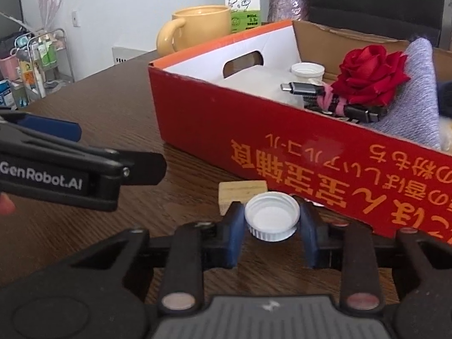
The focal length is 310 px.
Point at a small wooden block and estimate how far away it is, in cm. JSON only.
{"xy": [241, 192], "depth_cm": 19.6}
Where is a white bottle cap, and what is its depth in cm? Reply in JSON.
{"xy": [272, 217], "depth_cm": 14.3}
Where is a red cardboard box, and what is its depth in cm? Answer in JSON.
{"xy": [377, 164], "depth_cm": 15.1}
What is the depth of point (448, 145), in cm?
17.4
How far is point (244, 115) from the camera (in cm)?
18.8
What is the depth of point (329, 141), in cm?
16.1
